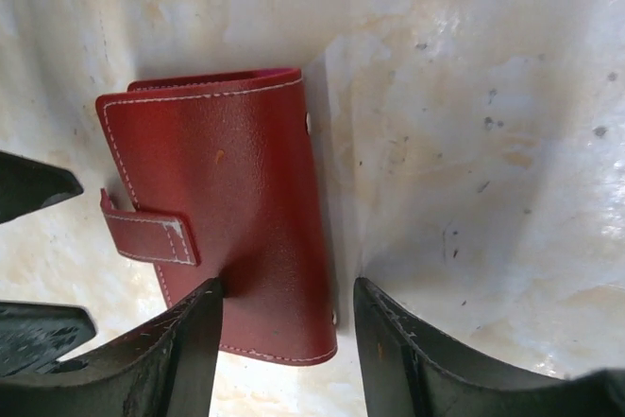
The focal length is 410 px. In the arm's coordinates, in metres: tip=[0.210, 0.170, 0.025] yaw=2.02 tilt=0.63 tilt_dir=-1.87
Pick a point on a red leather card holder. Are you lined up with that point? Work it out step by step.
Red leather card holder: pixel (209, 141)
Going straight down, the gripper lands at: (288, 286)
Gap right in the picture ≈ -0.020 m
Gap up in the picture ≈ 0.053 m
Picture right, in the arm's axes = (cos(yaw), sin(yaw)) = (cos(2.02), sin(2.02)) = (-0.434, 0.901)
Picture up, in the arm's axes = (-sin(yaw), cos(yaw)) = (-0.901, -0.434)
Move = gap right * picture right + gap up * picture up = -0.020 * (-0.434, 0.901) + 0.053 * (-0.901, -0.434) = (-0.039, -0.041) m
Goal = tip + move = (0.210, 0.170) + (-0.039, -0.041) = (0.171, 0.129) m
Length of the move = sqrt((-0.039)^2 + (-0.041)^2) = 0.057 m
Lined up (within 0.02 m)? 0.057 >= 0.02, so no
